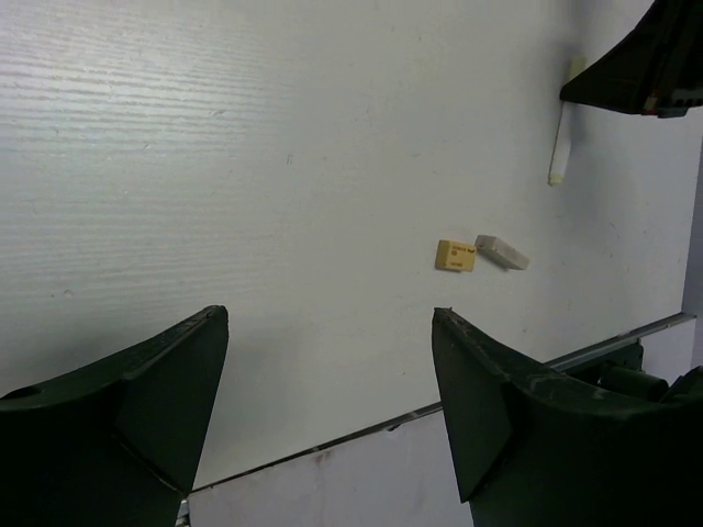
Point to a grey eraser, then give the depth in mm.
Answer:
(502, 250), 366 mm

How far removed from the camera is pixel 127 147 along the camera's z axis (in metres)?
0.221

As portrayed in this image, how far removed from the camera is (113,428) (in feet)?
0.255

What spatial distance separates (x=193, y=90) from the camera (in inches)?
9.21

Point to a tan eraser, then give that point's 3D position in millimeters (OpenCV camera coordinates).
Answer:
[456,256], at (91, -9, 346)

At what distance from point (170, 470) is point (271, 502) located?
0.225m

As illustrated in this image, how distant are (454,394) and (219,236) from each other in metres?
0.178

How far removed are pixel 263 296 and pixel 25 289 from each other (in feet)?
0.404

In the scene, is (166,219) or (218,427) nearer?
(166,219)

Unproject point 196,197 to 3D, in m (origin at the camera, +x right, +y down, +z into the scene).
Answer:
(-0.083, -0.040, 0.243)

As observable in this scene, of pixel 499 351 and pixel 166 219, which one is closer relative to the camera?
pixel 499 351

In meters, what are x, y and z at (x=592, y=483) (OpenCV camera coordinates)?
(0.033, 0.029, 0.057)

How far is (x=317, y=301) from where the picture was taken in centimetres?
29.6

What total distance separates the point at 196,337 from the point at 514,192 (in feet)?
1.147

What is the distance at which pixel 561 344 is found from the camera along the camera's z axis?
0.476 m

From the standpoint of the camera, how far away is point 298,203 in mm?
278

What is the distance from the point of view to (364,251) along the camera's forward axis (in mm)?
311

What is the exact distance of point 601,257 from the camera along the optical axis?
1.627 feet

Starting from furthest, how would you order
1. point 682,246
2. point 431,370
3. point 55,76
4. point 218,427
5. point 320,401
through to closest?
point 682,246 > point 431,370 > point 320,401 > point 218,427 > point 55,76
